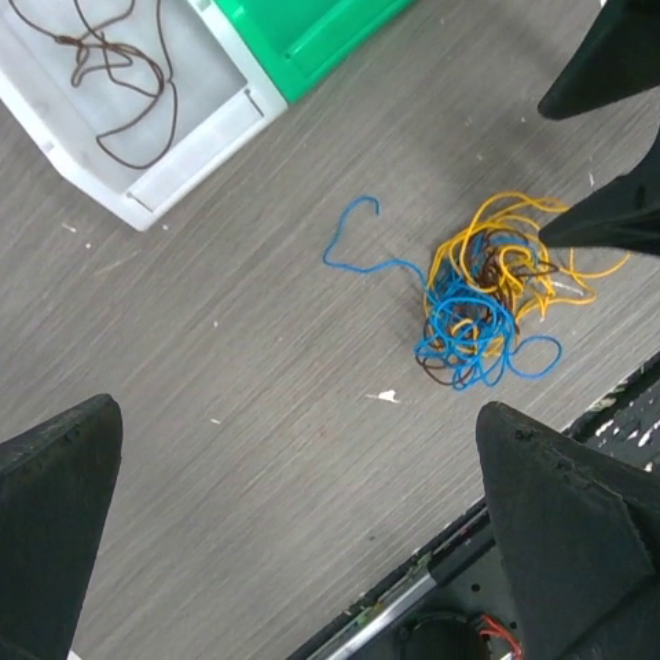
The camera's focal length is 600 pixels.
Tell me how much farther the gripper must advance to line up with the green plastic bin @ x=300, y=33. Use centimeters. Just the number.
26.9
Tool tip moves 30 cm along its heading. Still short of the white bin @ x=114, y=182 afterwards? (Y/N)
N
Check whether the end effector's approach axis comes within 4 cm of the green plastic bin @ x=300, y=33. (Y/N)
Y
